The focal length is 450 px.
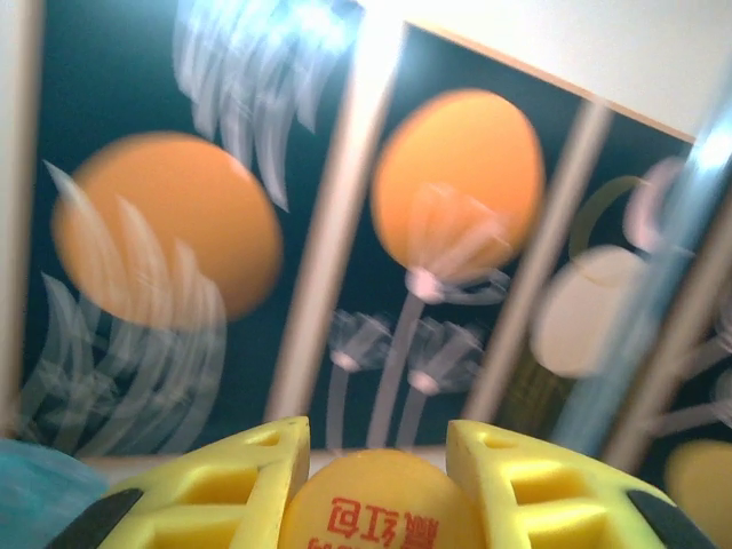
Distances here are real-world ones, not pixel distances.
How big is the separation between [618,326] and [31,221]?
0.92 metres

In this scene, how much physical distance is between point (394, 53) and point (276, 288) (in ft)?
1.04

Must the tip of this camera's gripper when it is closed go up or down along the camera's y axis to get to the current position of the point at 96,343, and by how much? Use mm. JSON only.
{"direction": "down", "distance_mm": 44}

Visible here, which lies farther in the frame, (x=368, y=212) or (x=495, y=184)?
(x=495, y=184)

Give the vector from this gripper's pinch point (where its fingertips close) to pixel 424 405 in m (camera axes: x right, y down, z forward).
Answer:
(0.100, 0.178, 0.654)

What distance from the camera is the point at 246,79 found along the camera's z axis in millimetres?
483

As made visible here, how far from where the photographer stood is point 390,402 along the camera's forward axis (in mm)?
719

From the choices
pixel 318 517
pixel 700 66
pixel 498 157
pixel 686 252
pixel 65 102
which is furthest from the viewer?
pixel 686 252

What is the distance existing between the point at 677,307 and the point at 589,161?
0.31 m

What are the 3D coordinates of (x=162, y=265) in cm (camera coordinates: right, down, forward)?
(-23.2, -1.3, 52.1)

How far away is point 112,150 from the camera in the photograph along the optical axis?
0.46 m

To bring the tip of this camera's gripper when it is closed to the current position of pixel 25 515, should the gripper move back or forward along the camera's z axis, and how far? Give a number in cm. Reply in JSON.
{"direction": "forward", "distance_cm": 22.9}

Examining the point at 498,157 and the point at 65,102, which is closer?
the point at 65,102

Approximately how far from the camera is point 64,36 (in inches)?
16.38

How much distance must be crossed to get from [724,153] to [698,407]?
0.42 meters

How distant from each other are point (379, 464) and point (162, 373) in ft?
1.81

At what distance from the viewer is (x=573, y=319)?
0.80 metres

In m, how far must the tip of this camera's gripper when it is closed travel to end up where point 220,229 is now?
0.47

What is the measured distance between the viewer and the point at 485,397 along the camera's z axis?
79.2 centimetres

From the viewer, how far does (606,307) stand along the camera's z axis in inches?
32.36

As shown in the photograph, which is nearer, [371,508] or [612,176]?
[371,508]

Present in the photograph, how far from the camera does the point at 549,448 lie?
7.8 cm

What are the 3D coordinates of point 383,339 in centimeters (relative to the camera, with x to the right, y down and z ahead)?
(2.9, 9.1, 66.9)

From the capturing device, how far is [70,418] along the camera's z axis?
54.5 cm

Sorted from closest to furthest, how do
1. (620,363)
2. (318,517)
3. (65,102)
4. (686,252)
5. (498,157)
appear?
(318,517) < (65,102) < (498,157) < (686,252) < (620,363)

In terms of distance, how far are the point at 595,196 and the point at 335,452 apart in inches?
22.82

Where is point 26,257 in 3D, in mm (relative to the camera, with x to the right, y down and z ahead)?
(-353, -20, 468)
